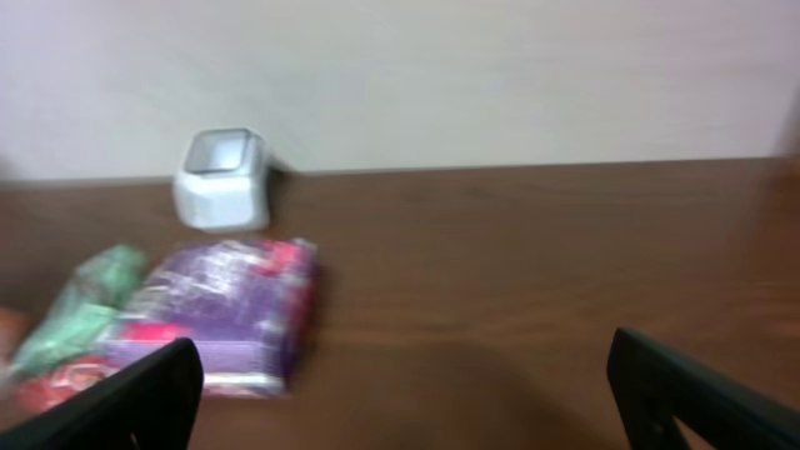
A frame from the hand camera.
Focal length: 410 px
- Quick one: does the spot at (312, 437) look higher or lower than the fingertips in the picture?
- lower
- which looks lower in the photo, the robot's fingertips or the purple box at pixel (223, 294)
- the robot's fingertips
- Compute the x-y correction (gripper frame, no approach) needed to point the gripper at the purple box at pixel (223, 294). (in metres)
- left 0.12 metres, then down 0.09 metres
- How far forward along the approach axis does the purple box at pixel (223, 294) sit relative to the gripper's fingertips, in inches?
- roughly 7 inches
